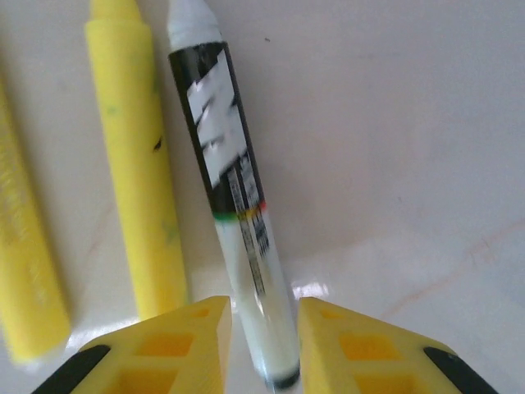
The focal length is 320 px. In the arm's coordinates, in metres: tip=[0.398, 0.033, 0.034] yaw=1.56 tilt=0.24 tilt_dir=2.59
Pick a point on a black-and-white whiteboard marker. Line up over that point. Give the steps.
Black-and-white whiteboard marker: pixel (199, 59)
Going straight down, the gripper lands at: (265, 310)
Gap right in the image ~ -0.017 m
Gap up in the image ~ 0.068 m
Image right, in the arm's axes = (cos(yaw), sin(yaw)) = (cos(1.56), sin(1.56)) = (0.011, 1.000)
Image up, in the arm's axes = (-sin(yaw), cos(yaw)) = (-1.000, 0.011)
Move = gap right * image right + gap up * image up = -0.017 * (0.011, 1.000) + 0.068 * (-1.000, 0.011) = (-0.068, -0.016) m
Goal = tip + move = (0.398, 0.033) + (-0.068, -0.016) = (0.330, 0.017) m
Length of the move = sqrt((-0.068)**2 + (-0.016)**2) = 0.070 m
Lined up before the move (within 0.02 m)? 0.070 >= 0.02, so no
